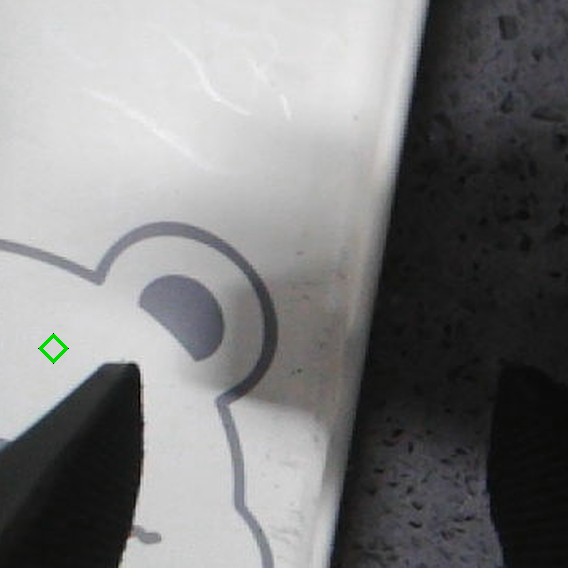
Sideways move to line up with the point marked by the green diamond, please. Left 2.1 inches.
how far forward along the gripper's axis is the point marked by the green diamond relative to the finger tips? 1.4 inches.
